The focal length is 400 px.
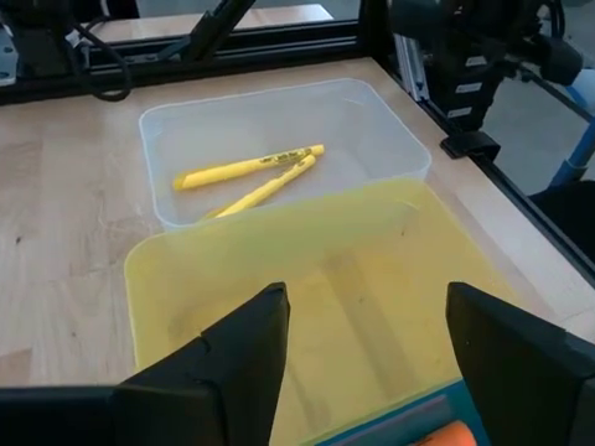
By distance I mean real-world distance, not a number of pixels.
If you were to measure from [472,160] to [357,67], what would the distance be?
199 mm

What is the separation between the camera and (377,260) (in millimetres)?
296

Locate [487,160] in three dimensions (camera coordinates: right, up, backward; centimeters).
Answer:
(18.6, 6.1, -37.9)

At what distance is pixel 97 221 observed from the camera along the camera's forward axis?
1.045ft

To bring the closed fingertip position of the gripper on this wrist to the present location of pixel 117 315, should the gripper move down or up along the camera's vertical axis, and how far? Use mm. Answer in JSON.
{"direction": "down", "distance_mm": 40}

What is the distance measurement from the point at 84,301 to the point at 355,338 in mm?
179

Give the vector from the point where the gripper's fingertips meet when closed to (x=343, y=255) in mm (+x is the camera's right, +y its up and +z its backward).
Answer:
(16, -4, -186)

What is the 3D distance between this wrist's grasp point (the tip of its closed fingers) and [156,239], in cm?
14.7

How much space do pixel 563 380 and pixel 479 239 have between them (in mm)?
276

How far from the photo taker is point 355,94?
346mm

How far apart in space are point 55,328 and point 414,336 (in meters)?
0.23

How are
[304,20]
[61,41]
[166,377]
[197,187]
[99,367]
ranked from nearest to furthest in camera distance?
[166,377] → [99,367] → [197,187] → [61,41] → [304,20]

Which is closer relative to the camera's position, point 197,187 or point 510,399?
point 510,399

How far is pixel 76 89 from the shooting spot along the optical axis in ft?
1.40

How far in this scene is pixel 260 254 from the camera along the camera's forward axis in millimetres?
264

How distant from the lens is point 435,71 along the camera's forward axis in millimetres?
562

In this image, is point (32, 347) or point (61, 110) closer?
point (32, 347)

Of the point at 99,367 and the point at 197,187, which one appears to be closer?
the point at 99,367

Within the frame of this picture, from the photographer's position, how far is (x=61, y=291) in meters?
0.28

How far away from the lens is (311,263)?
287mm

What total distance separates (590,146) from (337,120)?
60.8 cm

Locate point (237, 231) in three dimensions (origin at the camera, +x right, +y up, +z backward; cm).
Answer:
(-3.5, -0.5, -24.1)

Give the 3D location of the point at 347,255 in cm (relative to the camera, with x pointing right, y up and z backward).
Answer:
(3.7, -2.4, -29.5)

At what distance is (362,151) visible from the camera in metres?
0.37

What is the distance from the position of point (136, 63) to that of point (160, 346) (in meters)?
0.32

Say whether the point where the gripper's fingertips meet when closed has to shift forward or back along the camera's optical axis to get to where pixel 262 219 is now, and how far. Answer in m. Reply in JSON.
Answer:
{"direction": "forward", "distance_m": 0.134}

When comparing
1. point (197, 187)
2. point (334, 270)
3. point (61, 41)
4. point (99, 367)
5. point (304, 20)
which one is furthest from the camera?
point (304, 20)
